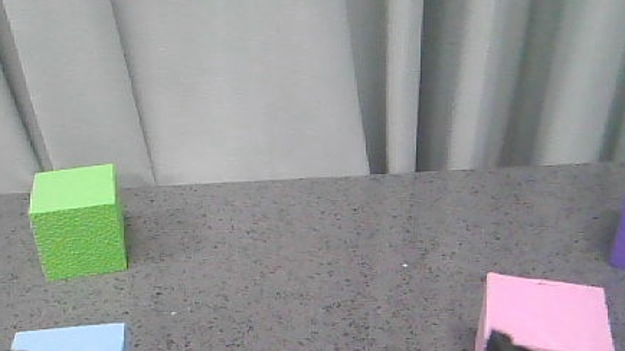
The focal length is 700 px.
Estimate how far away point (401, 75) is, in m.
0.602
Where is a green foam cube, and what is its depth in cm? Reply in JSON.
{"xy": [74, 210], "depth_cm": 50.2}
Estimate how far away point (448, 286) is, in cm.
50.1
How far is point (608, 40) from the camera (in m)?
0.589
